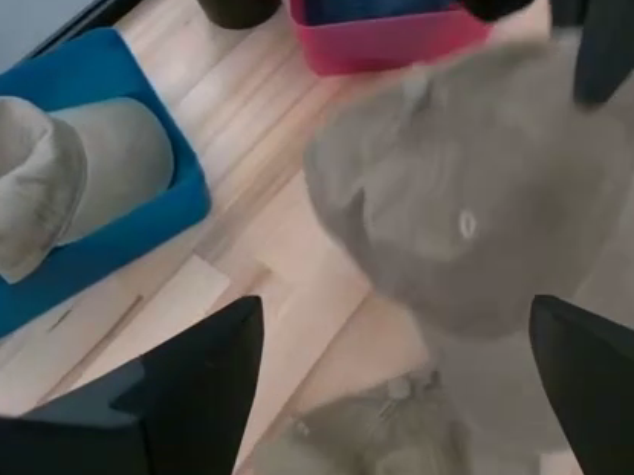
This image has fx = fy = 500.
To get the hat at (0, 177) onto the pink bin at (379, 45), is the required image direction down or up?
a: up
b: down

a

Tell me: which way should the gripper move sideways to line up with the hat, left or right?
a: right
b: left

b

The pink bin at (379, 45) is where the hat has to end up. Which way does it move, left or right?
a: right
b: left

a

